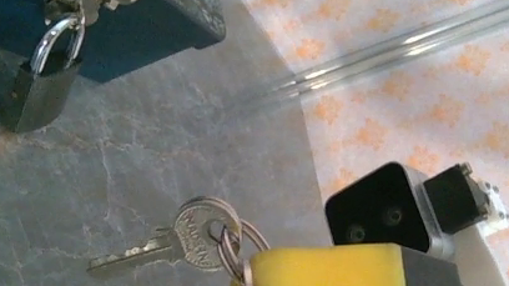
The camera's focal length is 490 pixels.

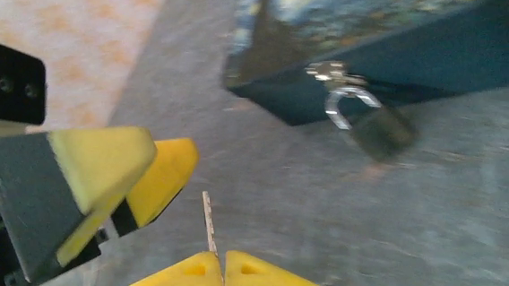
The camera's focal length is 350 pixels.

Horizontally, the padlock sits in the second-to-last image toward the left.
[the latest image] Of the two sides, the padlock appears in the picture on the right.
